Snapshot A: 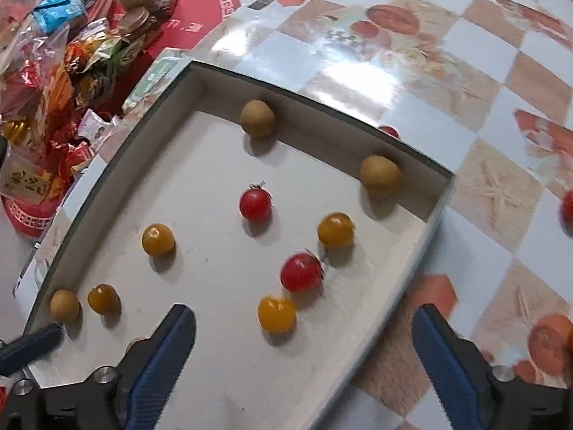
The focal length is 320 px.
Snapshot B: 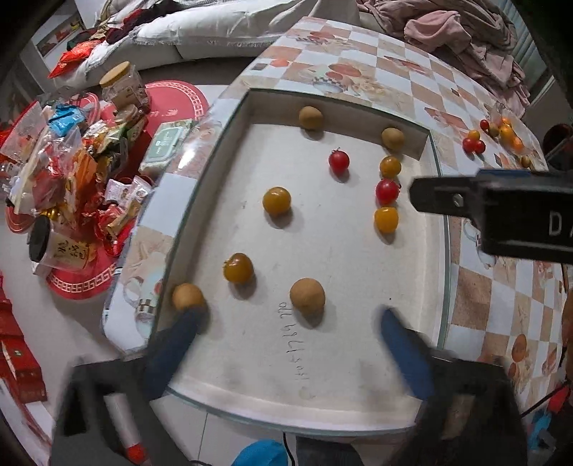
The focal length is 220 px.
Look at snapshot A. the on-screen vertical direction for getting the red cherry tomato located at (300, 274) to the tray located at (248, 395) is down
